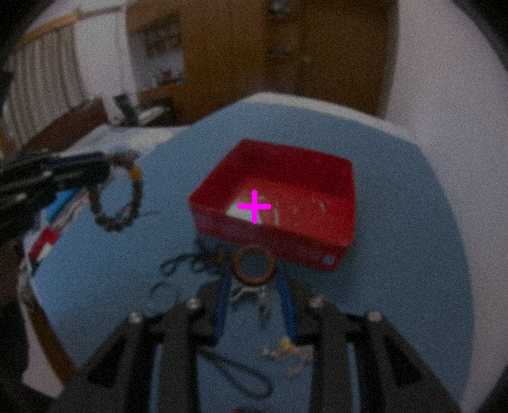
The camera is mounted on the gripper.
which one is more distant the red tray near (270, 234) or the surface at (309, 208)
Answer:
That's the surface at (309, 208).
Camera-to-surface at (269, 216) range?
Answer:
It's about 34.6 centimetres away.
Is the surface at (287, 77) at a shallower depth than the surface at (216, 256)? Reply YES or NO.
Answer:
NO
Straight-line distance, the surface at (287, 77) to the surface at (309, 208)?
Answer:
It comes to 223.9 centimetres.
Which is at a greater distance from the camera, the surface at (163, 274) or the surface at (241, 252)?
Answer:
Looks like the surface at (163, 274).
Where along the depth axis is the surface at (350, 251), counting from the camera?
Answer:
That's 29.2 centimetres.
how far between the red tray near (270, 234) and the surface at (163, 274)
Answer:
I get 17.3 centimetres.
